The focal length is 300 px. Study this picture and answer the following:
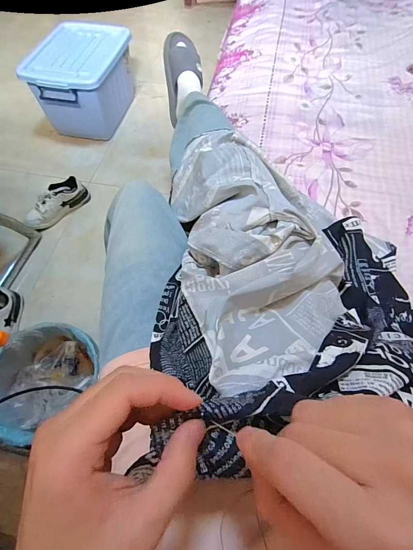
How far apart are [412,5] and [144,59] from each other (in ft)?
4.511

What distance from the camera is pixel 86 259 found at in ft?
3.703

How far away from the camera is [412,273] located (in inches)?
23.43

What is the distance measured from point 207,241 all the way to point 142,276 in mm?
107

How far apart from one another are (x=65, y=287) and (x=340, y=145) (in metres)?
0.983

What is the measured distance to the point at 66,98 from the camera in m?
1.233

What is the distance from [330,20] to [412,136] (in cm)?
61.0

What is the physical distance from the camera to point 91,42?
128.4cm

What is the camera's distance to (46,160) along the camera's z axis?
137.8 cm

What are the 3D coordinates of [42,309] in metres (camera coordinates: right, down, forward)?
(-0.577, 0.120, 1.068)

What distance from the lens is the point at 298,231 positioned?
1.547 ft

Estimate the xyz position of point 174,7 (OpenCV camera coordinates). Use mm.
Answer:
(-223, -1846, 2102)

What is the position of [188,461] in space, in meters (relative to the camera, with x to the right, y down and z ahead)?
(-0.010, 0.101, 0.164)

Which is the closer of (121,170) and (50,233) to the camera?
(50,233)

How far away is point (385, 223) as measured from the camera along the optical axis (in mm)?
648

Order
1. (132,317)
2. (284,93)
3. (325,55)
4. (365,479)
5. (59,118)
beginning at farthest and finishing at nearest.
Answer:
(59,118) → (325,55) → (284,93) → (132,317) → (365,479)

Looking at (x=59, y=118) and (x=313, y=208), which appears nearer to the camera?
(x=313, y=208)

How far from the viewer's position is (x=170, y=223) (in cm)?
56.7

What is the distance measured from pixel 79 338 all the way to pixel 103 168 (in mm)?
919

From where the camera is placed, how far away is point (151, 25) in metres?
2.130

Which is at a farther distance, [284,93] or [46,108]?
[46,108]

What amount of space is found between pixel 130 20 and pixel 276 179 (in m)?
2.264

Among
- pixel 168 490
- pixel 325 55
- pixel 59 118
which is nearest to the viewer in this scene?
pixel 168 490
